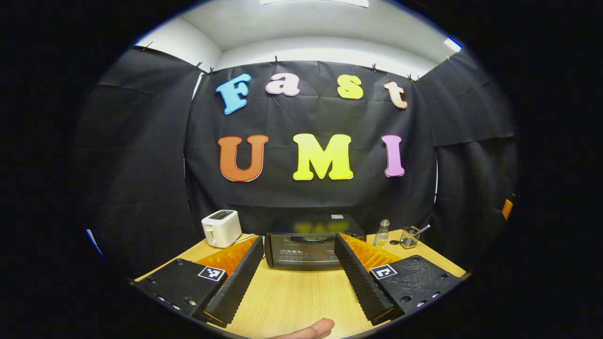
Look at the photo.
* **electric oven in view:** Yes.
* **pixel of the white toaster:** x=222, y=228
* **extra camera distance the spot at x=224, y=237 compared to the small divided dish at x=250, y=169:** Not in the image.
